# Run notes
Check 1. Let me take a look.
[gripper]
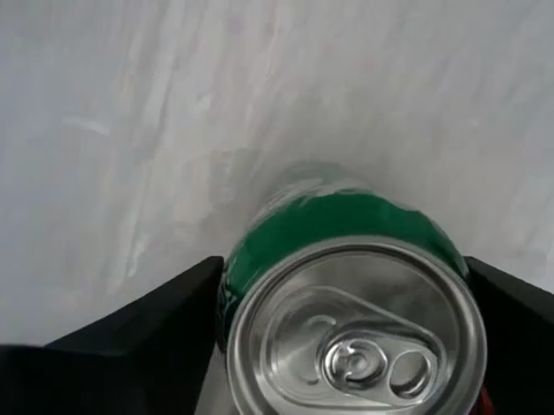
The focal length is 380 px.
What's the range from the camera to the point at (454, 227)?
188 millimeters
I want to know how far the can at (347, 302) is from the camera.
75 millimeters
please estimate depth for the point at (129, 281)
201 millimeters
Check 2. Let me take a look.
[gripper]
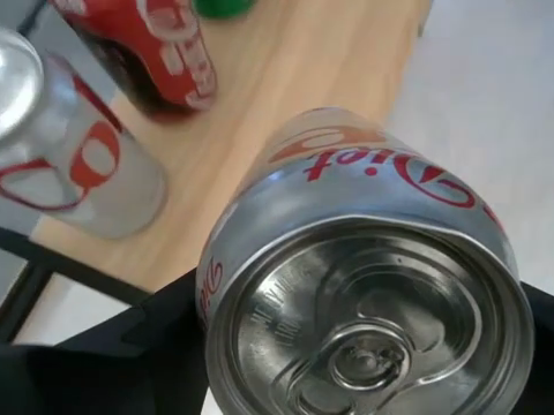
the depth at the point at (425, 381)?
74 millimeters
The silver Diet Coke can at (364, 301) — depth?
70 millimeters
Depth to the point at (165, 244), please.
243 millimeters
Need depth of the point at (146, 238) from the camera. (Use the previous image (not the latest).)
195 millimeters
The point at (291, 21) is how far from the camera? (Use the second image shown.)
289 millimeters
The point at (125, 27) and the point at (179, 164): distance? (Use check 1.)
66 millimeters
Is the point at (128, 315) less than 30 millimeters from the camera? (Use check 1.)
nope
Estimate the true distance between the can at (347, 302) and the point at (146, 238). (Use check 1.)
146 millimeters
